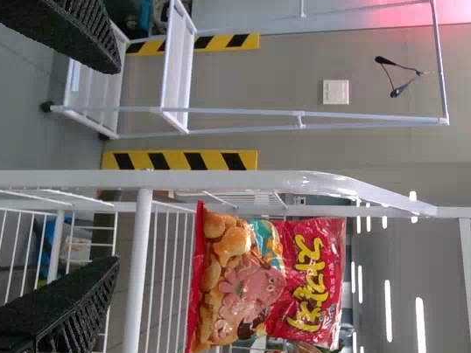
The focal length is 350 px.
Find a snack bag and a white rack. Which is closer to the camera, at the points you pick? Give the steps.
Snack bag: at (267, 277), depth ~ 40.1 cm
White rack: at (88, 104), depth ~ 153.0 cm
Compare the depths: 40.1 < 153.0
Closer: snack bag
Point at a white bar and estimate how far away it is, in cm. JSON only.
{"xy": [137, 273], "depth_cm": 28.1}
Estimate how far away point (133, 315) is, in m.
0.273
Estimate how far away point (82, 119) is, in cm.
146.4
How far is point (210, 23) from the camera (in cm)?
189.0
